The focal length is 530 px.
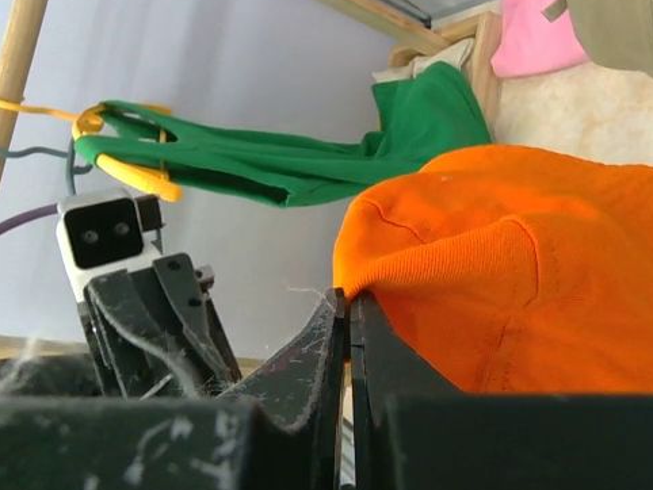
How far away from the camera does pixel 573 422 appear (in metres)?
0.033

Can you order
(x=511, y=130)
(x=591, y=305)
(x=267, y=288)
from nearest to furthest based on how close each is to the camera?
(x=591, y=305)
(x=511, y=130)
(x=267, y=288)

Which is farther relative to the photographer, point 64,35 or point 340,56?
point 340,56

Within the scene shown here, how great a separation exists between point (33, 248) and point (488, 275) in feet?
2.365

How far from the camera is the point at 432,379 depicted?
0.276ft

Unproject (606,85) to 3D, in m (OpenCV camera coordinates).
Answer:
(0.318, -0.181, 0.573)

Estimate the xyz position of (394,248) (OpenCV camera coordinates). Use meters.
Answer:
(0.020, 0.001, 0.154)

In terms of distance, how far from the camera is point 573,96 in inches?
23.99

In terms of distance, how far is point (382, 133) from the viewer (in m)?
0.797

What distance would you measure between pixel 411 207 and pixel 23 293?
27.63 inches

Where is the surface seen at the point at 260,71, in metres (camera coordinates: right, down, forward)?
(-0.102, -0.273, 0.829)

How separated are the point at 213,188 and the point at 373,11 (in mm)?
382

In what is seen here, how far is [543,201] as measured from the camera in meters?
0.166

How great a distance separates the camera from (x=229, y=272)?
0.852 metres

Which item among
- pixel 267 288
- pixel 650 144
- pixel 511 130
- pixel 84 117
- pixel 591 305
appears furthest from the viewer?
pixel 267 288

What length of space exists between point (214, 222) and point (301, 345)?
0.748m

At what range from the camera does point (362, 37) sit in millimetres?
899

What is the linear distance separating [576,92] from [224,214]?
52.7 cm

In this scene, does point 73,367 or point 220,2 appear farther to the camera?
point 220,2

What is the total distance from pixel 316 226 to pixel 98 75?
0.394 meters

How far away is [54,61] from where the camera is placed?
2.328 ft

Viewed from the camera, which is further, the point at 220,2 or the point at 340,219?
the point at 340,219

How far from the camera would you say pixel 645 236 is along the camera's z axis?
0.167 meters
